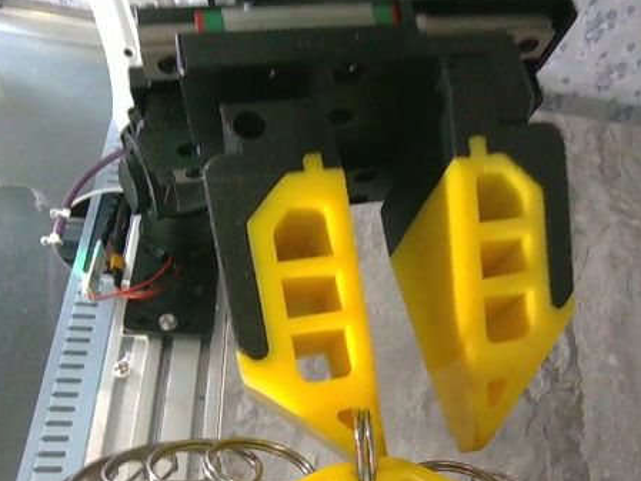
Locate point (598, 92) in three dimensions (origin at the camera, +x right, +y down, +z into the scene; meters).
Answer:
(0.395, -0.211, 0.777)

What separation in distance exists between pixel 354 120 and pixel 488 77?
31 millimetres

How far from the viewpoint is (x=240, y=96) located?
11.7 centimetres

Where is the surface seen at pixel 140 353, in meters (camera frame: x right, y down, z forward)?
(-0.141, 0.089, 0.444)

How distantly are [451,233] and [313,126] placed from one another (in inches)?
1.40

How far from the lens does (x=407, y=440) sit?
43.3 centimetres

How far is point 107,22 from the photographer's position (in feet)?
1.274

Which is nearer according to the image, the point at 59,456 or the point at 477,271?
the point at 477,271

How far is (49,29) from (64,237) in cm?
28.4

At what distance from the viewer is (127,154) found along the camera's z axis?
0.399 m

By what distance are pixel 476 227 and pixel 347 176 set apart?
0.049 m

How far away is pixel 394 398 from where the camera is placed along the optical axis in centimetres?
45.4

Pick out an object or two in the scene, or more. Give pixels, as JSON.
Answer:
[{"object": "thin split keyring", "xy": [364, 436]}]

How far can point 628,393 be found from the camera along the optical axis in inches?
19.33

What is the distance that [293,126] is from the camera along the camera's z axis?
11.2 cm

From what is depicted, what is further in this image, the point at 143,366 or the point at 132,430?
the point at 143,366

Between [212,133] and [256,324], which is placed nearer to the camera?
[256,324]

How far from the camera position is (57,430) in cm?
40.1
